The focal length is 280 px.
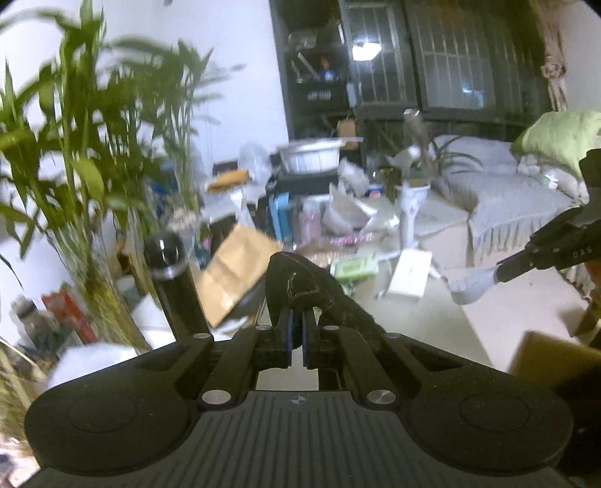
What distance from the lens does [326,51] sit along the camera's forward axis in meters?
1.173

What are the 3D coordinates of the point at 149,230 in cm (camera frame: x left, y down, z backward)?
(31.9, -4.2, -53.9)

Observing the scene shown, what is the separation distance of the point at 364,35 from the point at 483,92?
3.739ft

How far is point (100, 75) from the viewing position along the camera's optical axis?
28.7cm

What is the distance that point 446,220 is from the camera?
4.348ft

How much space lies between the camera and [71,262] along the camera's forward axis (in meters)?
0.319

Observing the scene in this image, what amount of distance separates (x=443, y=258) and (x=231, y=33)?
65.71 inches

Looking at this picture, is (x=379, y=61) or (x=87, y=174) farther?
(x=379, y=61)

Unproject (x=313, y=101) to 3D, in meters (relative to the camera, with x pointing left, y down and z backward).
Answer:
(-0.080, -0.745, -1.264)

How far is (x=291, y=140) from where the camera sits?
4.549ft

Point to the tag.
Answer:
(469, 286)

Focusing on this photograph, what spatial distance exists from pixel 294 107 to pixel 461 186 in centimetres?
107.9

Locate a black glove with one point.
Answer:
(300, 289)

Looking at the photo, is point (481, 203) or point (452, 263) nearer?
point (481, 203)

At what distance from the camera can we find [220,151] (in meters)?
1.441

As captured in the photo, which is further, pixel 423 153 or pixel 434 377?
pixel 423 153

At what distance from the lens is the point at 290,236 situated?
32.65 inches

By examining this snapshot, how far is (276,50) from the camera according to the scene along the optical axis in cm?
116.8

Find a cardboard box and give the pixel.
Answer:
(544, 356)

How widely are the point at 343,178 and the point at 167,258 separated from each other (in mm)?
950
